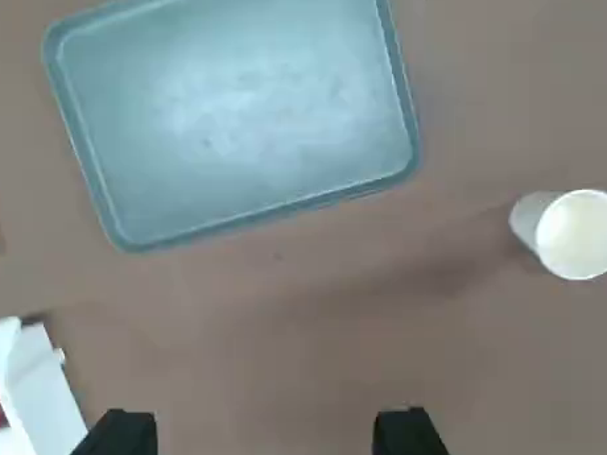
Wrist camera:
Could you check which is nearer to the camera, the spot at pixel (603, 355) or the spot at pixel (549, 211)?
The nearer one is the spot at pixel (549, 211).

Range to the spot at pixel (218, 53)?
52.9 cm or so.

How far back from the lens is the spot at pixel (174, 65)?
Maybe 53.4 cm.

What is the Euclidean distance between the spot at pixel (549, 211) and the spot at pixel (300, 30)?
Roughly 29.3 cm in a straight line.

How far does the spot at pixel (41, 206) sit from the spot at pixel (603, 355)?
The distance is about 64.8 cm.

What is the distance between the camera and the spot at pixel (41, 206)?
Its depth is about 56.8 cm.

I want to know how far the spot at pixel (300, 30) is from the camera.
I'd say 52.1 cm.

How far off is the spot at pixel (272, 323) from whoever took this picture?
I'd estimate 57.3 cm.

